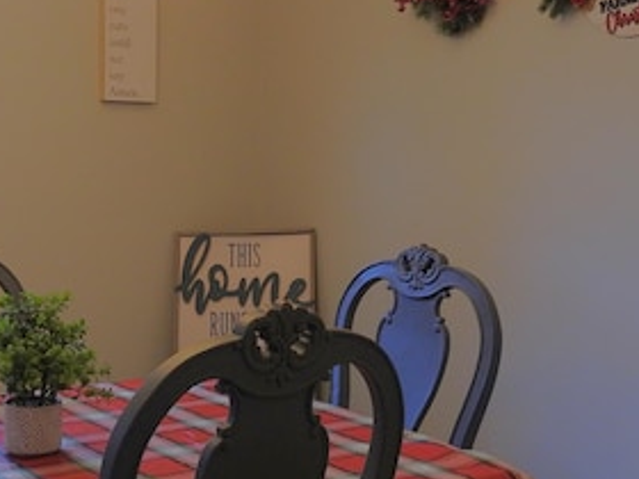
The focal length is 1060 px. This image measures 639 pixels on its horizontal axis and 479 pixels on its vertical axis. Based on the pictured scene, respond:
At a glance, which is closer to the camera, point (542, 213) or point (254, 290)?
point (542, 213)

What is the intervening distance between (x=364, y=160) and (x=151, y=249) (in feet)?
2.56

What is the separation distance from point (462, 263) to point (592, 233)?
44 cm

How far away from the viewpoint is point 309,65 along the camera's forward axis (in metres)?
3.62

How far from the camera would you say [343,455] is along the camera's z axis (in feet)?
6.09

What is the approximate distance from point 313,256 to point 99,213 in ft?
2.43

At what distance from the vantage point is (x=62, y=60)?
329 centimetres

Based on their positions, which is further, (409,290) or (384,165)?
(384,165)

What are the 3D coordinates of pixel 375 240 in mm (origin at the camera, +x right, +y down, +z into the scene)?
(175, 3, 3415)

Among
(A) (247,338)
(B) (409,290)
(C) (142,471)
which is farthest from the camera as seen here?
(B) (409,290)

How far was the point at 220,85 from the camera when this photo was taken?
3.72 m

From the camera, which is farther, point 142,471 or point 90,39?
point 90,39

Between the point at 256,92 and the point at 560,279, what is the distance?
1429 mm

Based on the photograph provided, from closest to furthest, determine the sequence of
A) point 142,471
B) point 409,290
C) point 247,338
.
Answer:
point 247,338, point 142,471, point 409,290

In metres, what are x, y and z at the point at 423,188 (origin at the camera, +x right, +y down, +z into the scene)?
(0.31, -0.16, 3.24)

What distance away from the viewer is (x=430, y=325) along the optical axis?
7.45ft

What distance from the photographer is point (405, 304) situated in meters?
2.33

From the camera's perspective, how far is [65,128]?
3.31m

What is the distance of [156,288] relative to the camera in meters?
3.59

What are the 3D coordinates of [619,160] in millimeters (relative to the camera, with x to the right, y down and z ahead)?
(749, -199, 2735)

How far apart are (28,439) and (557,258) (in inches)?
63.5

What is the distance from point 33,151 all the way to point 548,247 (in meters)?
1.57

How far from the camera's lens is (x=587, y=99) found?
9.18 feet
